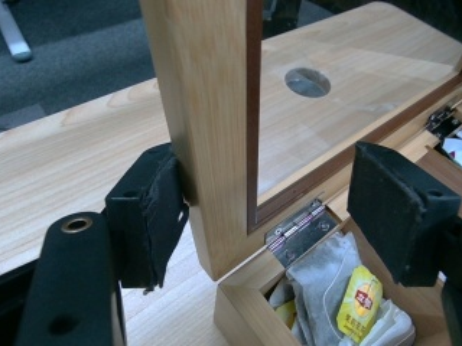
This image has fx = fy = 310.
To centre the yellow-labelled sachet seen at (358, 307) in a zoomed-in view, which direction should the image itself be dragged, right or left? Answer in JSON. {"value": "left"}
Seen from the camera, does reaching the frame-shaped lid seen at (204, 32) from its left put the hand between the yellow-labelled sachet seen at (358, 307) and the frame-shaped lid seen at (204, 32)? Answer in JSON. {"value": "no"}
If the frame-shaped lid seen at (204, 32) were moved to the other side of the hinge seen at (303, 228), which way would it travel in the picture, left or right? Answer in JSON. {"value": "right"}
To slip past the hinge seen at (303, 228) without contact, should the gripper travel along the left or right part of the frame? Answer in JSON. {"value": "left"}
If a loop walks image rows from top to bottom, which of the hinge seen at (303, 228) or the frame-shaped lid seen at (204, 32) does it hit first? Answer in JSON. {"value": "the frame-shaped lid"}
